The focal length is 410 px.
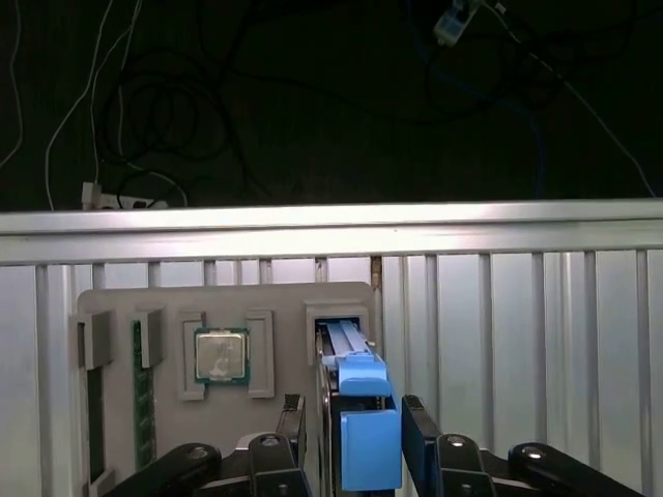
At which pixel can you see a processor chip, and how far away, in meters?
(221, 355), 0.271 meters

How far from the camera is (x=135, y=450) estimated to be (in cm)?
25.9

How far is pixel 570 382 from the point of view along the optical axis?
300 millimetres

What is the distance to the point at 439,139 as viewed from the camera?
113.4 cm

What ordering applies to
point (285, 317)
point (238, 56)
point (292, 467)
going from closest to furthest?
1. point (292, 467)
2. point (285, 317)
3. point (238, 56)

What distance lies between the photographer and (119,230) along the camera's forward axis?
28.9cm

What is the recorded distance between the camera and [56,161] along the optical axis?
1.12m

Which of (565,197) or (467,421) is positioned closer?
(467,421)

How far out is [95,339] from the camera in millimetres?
262

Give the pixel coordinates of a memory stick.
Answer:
(138, 383)

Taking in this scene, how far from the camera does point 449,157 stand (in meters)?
1.14

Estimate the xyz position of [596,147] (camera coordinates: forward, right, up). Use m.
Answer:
(1.153, 0.753, 0.303)

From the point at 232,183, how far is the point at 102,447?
0.91 metres

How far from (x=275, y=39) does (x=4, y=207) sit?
2.872ft

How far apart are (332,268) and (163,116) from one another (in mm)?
1020

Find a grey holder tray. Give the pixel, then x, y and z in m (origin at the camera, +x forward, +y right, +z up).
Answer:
[280, 300], at (0.285, -0.036, -0.033)

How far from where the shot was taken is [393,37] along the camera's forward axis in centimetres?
112.2

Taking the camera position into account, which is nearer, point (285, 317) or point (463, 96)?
point (285, 317)

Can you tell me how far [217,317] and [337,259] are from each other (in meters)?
0.09

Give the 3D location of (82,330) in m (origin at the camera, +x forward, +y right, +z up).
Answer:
(0.263, -0.161, -0.050)

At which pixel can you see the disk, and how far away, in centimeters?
[368,435], 13.6 centimeters
